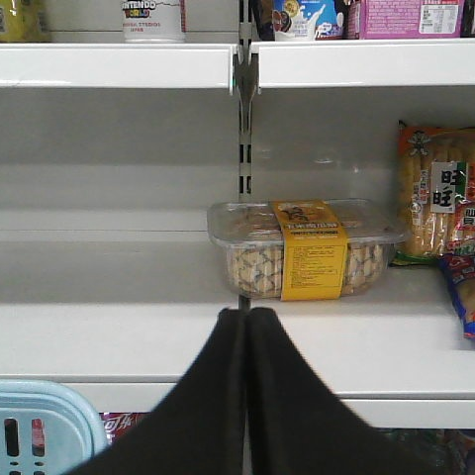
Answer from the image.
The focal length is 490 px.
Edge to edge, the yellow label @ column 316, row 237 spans 7 centimeters.
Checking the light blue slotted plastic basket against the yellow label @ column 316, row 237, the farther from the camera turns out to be the yellow label.
